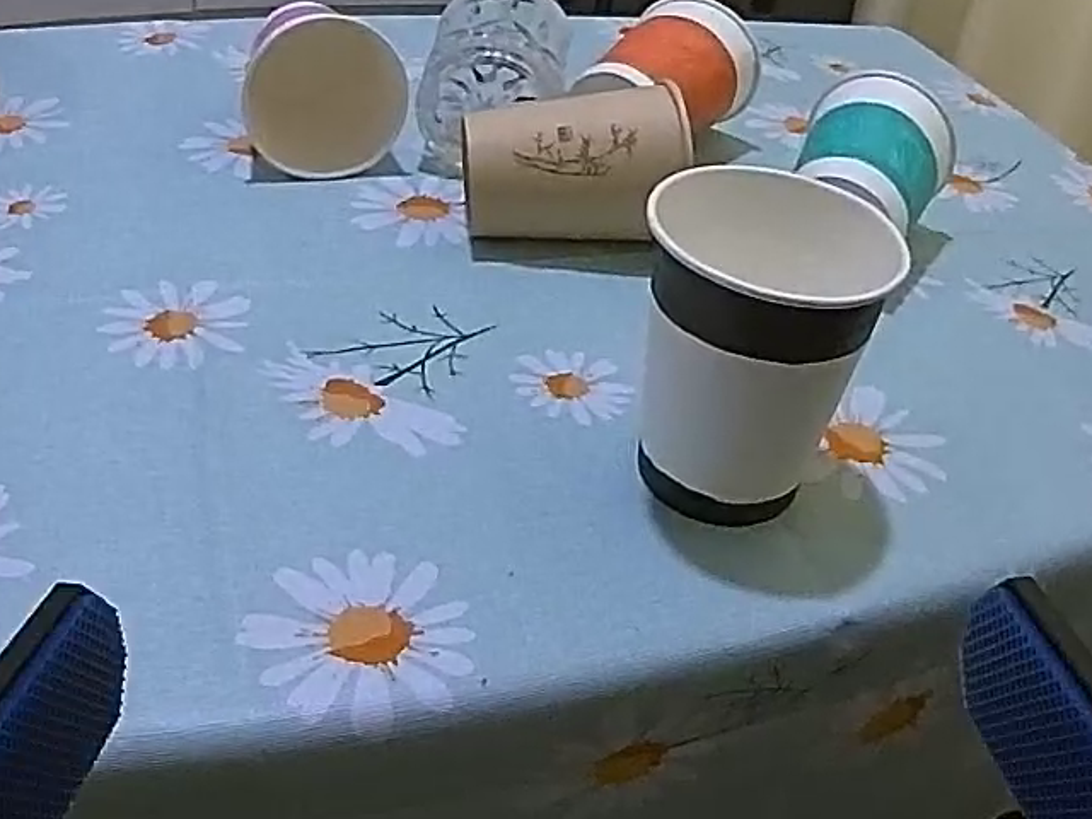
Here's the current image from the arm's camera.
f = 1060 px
> If the teal-sleeved cup @ (881,133) were in the middle of the frame, which direction, left or right, would the camera turn to put the brown paper cup @ (548,164) there instead?
left
> Moving the center of a region of interest from the brown paper cup @ (548,164) over to the teal-sleeved cup @ (881,133), is the horizontal move to the right or left?
right
